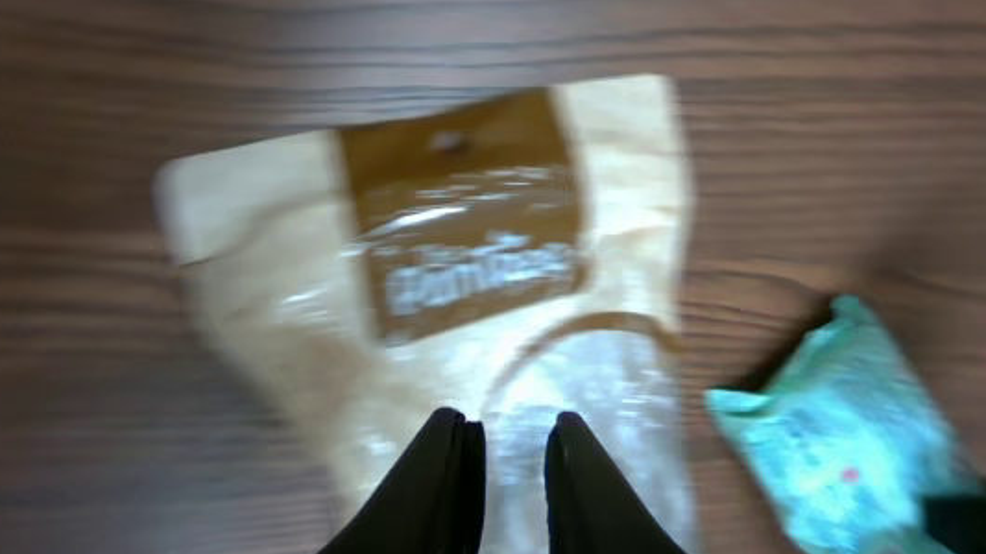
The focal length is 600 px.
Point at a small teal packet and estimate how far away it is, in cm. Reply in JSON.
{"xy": [842, 438], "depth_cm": 22.3}
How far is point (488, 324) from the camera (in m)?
0.175
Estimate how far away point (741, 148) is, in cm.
21.8
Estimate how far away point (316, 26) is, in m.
0.164
